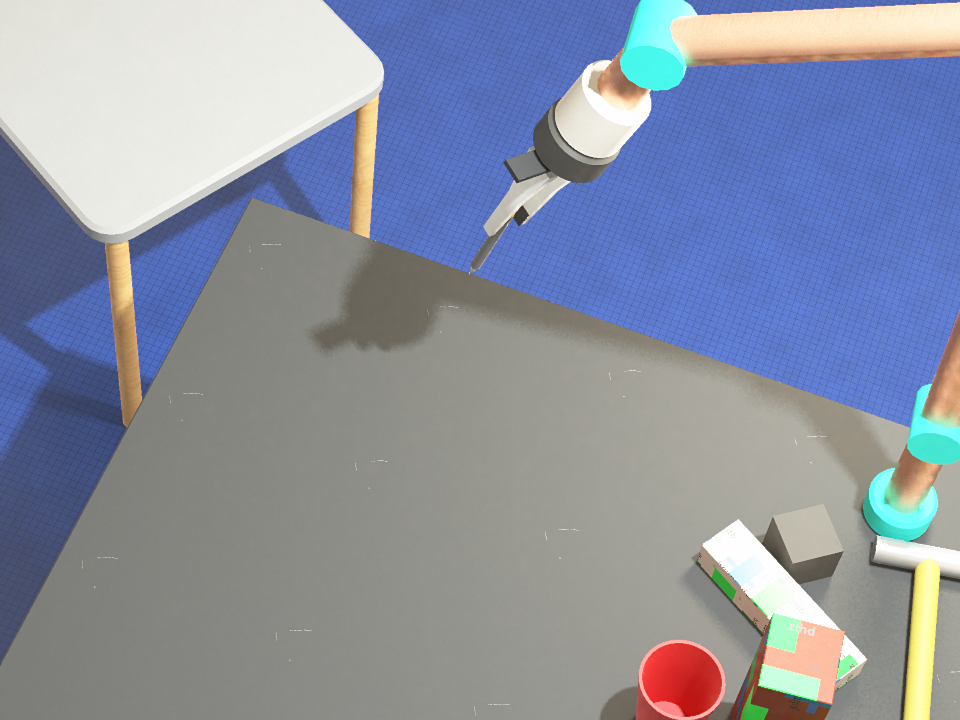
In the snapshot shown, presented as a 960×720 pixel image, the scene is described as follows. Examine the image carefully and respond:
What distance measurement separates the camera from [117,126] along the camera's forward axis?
2.740 m

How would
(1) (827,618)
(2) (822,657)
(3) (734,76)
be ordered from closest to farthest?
(2) (822,657) < (1) (827,618) < (3) (734,76)

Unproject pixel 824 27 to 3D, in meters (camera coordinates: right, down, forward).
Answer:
(0.268, -0.259, 1.758)

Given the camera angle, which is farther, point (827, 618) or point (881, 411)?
point (881, 411)

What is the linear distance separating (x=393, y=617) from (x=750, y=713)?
37.5 centimetres

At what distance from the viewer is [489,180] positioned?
3.318 meters

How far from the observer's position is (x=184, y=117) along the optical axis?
2.756m

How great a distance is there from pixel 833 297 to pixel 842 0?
57.3cm

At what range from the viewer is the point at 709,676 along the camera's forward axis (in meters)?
2.088

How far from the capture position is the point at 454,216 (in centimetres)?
327.8

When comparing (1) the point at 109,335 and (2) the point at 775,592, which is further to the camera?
(1) the point at 109,335

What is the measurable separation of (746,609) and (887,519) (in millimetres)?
174

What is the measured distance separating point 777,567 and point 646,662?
21.2 cm

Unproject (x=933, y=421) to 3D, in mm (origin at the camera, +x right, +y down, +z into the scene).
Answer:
(425, 58, 2115)

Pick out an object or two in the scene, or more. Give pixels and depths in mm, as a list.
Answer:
- cube (804, 543): 2206 mm
- box (767, 589): 2196 mm

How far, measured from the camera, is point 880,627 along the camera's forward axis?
2224 mm

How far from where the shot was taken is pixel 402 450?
7.509 ft

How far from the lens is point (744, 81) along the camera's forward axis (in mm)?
3460
